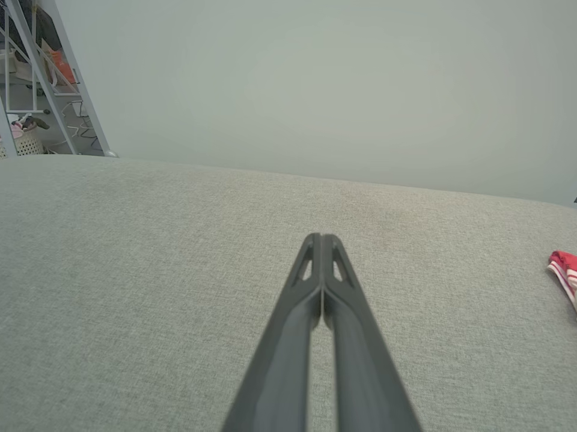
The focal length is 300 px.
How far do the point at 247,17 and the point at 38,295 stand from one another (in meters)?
0.54

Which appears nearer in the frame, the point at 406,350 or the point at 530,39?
the point at 406,350

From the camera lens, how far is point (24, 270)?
301 mm

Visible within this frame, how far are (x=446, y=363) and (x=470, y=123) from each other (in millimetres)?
489

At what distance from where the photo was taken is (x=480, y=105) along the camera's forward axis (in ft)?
1.68

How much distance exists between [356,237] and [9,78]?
10.032 feet

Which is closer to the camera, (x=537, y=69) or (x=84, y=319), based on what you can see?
(x=84, y=319)

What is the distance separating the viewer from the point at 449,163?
591mm

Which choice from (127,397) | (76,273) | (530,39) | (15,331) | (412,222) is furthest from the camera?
(530,39)

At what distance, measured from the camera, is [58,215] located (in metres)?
0.38

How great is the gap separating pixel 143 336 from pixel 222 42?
0.56 meters

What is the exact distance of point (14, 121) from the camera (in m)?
1.32

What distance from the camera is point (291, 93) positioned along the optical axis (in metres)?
0.60

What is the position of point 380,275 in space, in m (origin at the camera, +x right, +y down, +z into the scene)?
(0.089, 0.057, 0.279)

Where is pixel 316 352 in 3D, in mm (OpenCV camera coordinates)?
(21, 102, 220)

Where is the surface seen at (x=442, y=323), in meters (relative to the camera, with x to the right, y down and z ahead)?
(0.128, 0.090, 0.236)

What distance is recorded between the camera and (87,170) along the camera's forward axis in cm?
49.1

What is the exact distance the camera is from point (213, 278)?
28.1cm

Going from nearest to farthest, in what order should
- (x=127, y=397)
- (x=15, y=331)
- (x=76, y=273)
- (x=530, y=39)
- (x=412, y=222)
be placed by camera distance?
(x=127, y=397) < (x=15, y=331) < (x=76, y=273) < (x=412, y=222) < (x=530, y=39)

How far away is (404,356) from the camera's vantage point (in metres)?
0.21

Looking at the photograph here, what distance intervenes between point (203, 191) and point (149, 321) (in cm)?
20.7

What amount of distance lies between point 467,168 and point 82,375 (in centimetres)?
67.1

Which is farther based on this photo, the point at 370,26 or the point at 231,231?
the point at 370,26
